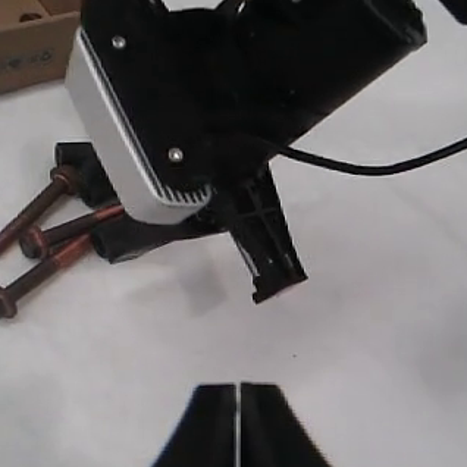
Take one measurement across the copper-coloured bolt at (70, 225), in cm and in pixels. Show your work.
Real size ≈ 5.1 cm
Endpoints: (22, 251), (101, 209)
Size in the image = sqrt((101 - 22)^2 + (251 - 209)^2) = 89 px
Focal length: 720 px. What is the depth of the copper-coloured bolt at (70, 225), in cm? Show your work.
Distance = focal length * real size / size in the image = 720 * 5.1 / 89 = 41.3 cm
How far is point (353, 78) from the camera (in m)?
0.255
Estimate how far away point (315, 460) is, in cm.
9.1
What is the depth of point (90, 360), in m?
0.373
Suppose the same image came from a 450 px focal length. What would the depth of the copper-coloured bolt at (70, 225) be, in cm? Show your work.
Distance = focal length * real size / size in the image = 450 * 5.1 / 89 = 25.8 cm
